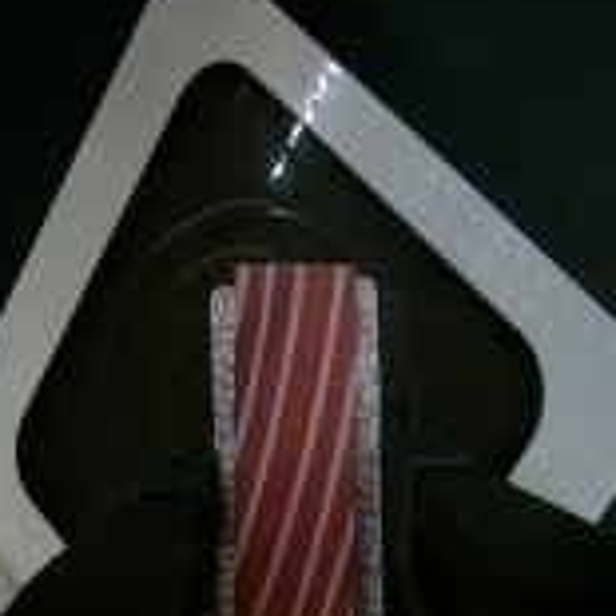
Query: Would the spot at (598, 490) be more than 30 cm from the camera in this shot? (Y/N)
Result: N
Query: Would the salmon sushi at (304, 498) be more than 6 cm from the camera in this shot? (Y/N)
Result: Y
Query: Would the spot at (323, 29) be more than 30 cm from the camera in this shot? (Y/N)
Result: N
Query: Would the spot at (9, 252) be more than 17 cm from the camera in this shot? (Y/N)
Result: Y
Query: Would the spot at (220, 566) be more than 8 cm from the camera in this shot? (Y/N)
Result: Y
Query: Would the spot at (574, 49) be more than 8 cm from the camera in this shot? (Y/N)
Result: Y
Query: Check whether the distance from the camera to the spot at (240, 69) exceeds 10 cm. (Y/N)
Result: Y
